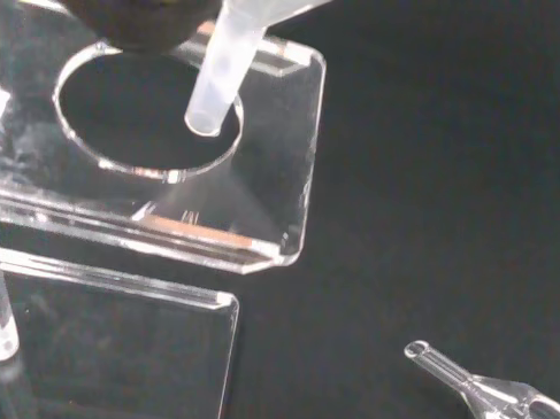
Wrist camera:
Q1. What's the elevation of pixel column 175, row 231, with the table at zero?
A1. Its height is 179 millimetres.

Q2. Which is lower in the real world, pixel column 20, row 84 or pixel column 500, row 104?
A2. It's pixel column 500, row 104.

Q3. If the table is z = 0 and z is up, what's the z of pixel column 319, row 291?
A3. It's 0 millimetres up.

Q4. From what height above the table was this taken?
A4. It's 322 millimetres up.

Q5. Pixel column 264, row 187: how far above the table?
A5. Its height is 180 millimetres.

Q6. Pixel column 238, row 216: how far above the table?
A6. It's 179 millimetres up.

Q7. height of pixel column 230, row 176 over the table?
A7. Its height is 180 millimetres.

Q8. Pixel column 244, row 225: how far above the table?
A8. It's 179 millimetres up.

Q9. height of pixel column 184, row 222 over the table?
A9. Its height is 179 millimetres.

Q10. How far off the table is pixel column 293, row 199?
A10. Its height is 180 millimetres.

